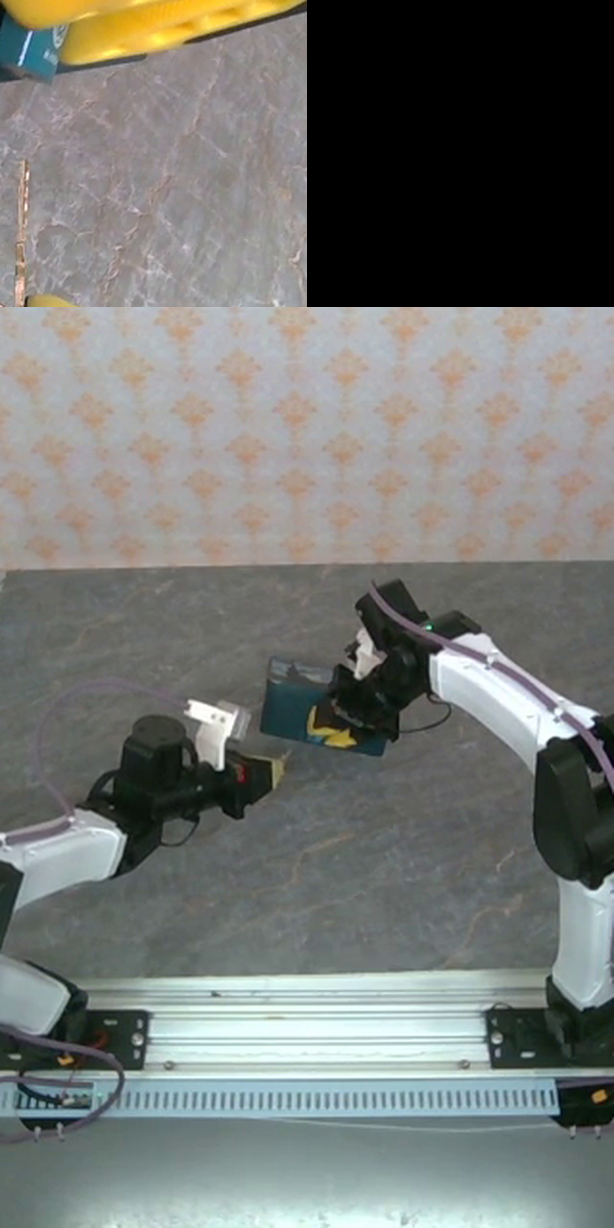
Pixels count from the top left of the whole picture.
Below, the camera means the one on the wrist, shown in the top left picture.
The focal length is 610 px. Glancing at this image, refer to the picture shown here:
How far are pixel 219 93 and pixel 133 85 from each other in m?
0.076

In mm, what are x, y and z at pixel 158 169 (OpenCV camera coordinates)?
(2, 8, 322)

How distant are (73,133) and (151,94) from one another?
7.4cm

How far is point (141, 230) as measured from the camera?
0.291 m

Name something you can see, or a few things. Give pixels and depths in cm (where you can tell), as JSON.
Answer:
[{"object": "key", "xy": [22, 224]}, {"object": "padlock", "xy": [22, 43], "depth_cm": 11.7}]

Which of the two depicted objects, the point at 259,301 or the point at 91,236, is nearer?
the point at 91,236

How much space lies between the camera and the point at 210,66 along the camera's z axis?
0.407 metres

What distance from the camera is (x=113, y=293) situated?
10.29 inches

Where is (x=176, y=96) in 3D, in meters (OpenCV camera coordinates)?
(0.013, -0.034, 0.365)

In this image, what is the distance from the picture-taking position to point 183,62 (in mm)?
389

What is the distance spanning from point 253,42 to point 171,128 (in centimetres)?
15.0

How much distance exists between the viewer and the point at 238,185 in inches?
14.24

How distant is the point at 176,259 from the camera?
0.298 meters

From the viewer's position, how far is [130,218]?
29.0 cm

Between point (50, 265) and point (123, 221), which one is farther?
point (123, 221)

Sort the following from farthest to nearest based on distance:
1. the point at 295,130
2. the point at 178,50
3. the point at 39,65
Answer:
the point at 295,130, the point at 178,50, the point at 39,65

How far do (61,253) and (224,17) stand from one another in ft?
0.466

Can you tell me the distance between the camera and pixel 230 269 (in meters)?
0.322
